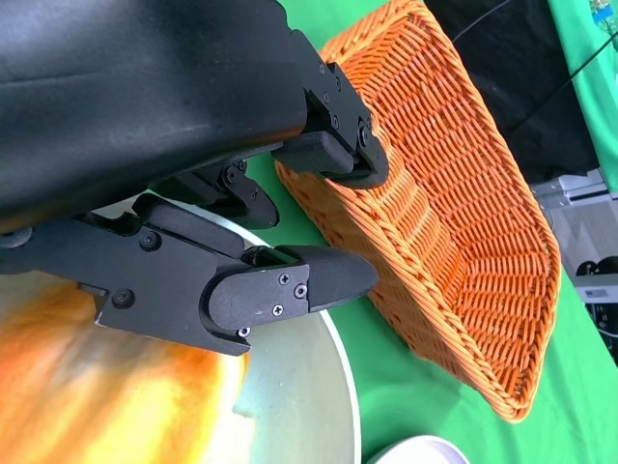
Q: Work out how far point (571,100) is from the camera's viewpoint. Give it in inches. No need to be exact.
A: 27 in
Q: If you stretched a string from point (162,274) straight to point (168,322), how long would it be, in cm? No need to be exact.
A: 1 cm
